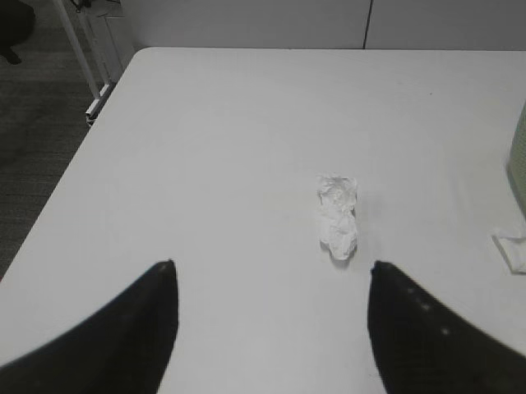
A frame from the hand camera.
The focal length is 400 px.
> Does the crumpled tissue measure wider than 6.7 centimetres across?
no
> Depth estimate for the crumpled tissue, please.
41.2 centimetres
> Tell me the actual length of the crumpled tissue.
9.1 centimetres
